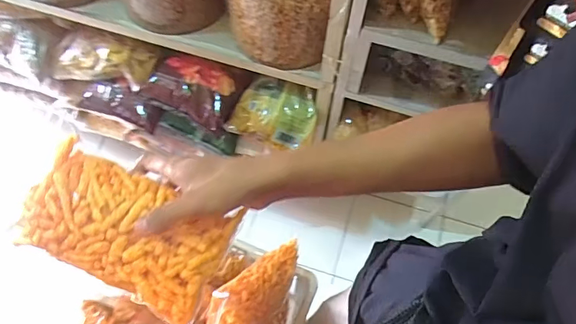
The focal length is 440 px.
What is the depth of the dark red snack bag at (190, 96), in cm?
103.4
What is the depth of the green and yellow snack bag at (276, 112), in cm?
104.5
